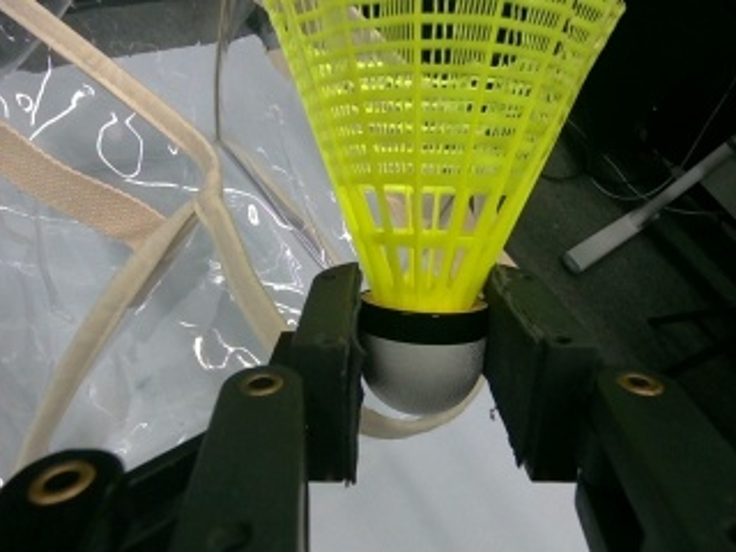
(1) What is the depth value of the surface at (619, 350) (m)? A rough figure will do. Leave out the unit.
Solution: 1.3
(2) How much more depth does the surface at (647, 106) have than the surface at (10, 373) (m)? A rough figure will do. Leave out the unit.
Solution: 1.3
(3) Find the real distance, not the image one, between the surface at (185, 309) and the surface at (640, 159). Report lengths in m. A rough figure will do. Leave out the unit.
Solution: 1.8
(4) Checking: how far is the surface at (640, 159) from my camera right now (m)? A rough figure will do. Leave out the unit.
Solution: 1.7
(5) How much distance separates the camera from the surface at (185, 309) (m)? A rough figure will do. Leave out the unit.
Solution: 0.3
(6) In this picture, how far from the camera is the surface at (26, 258) (m)? A rough figure will do. Leave out the unit.
Solution: 0.3
(7) I'm wondering how far the surface at (619, 350) is from the surface at (10, 373). Report lengths in m. A rough figure will do. Leave out the unit.
Solution: 1.3
